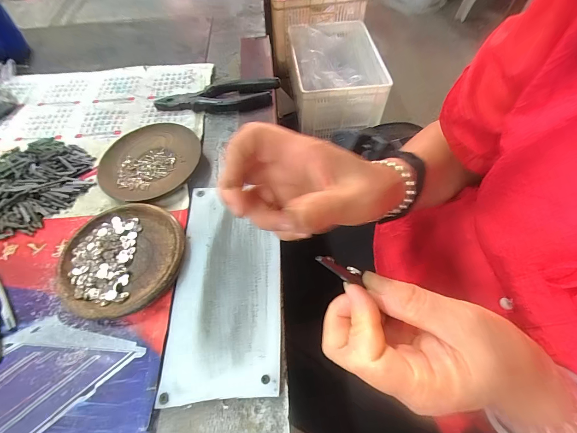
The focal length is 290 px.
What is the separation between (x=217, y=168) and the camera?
341mm

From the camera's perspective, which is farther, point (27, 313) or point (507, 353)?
point (27, 313)

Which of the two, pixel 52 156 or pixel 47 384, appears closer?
pixel 47 384

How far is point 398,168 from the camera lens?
22.9 cm

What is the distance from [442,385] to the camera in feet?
0.465

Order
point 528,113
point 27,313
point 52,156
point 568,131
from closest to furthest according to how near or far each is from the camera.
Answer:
1. point 568,131
2. point 528,113
3. point 27,313
4. point 52,156

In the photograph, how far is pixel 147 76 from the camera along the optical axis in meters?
0.447

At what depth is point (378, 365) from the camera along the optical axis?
0.462 ft

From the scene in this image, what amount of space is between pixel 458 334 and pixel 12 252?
40.0cm

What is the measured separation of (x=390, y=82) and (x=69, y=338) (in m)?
1.156

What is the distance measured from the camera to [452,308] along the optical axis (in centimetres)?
15.7

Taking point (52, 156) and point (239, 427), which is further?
point (52, 156)

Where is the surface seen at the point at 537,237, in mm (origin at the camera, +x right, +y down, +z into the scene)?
(188, 16, 216)

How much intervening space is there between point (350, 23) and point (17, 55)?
4.392 ft

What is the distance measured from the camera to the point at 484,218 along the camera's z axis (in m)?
0.265

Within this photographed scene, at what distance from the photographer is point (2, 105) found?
1.320ft

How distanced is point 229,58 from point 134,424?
473 millimetres

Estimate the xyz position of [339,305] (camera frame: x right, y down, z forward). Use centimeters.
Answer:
(3.2, 5.6, 17.9)

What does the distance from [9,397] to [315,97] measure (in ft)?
3.567

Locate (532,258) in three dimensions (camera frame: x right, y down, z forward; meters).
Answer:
(0.186, 0.032, 0.217)

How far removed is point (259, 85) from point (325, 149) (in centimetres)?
27.1

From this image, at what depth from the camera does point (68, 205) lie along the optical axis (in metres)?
0.319

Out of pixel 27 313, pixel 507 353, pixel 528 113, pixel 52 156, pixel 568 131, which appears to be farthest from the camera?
pixel 52 156
